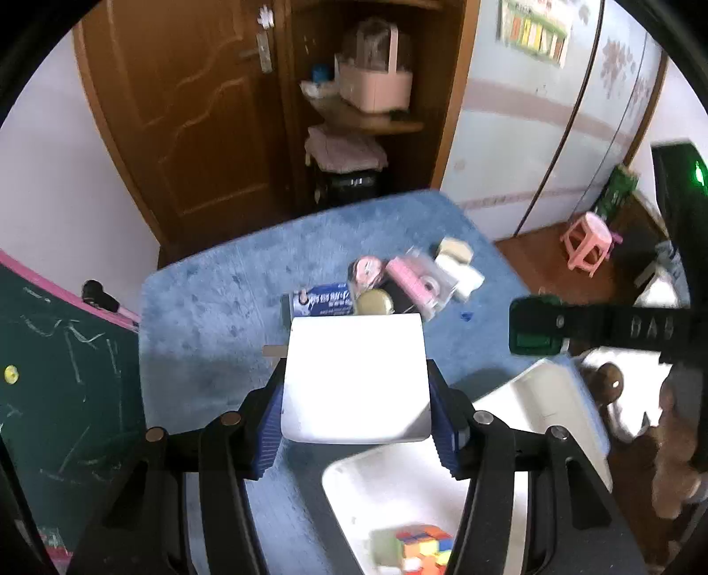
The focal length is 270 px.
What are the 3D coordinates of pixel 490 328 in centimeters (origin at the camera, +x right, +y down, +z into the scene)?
(20.1, 4.8, 36.8)

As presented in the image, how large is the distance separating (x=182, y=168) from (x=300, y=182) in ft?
1.985

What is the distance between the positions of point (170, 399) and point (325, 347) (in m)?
0.342

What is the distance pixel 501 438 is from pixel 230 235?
1564mm

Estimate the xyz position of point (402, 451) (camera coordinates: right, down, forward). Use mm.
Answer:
(56, 184, 281)

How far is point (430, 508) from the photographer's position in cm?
24.0

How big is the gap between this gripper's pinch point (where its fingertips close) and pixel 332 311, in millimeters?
217

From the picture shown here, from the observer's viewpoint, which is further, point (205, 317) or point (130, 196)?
point (130, 196)

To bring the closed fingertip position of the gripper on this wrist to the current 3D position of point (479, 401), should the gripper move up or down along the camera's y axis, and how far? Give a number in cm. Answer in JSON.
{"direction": "down", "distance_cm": 8.6}

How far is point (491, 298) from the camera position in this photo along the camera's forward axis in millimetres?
395

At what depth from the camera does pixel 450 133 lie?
2.125 feet

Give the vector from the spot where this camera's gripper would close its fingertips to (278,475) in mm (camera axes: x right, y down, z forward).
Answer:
(-89, 177, 130)

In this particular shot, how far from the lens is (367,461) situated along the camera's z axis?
27.4 cm

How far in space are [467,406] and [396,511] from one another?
0.887 ft

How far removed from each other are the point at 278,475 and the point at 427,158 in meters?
0.874

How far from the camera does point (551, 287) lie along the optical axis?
3.982 feet

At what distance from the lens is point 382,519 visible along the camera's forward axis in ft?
0.772

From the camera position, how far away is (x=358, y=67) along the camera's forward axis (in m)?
0.598

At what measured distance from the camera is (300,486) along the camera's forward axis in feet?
0.838

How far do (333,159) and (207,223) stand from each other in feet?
2.617

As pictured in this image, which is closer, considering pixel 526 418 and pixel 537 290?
pixel 526 418

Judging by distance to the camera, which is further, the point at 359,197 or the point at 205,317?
the point at 359,197

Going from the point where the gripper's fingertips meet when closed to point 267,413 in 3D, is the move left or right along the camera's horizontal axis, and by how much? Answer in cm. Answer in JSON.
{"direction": "left", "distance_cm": 2.7}

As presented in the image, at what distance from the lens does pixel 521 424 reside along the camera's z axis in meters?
0.290

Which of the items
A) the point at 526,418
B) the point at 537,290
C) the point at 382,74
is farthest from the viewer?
the point at 537,290

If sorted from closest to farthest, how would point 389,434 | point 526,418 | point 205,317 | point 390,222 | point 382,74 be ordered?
point 389,434, point 526,418, point 205,317, point 390,222, point 382,74

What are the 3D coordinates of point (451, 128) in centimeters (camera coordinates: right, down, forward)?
(27.3, -47.6, 63.3)
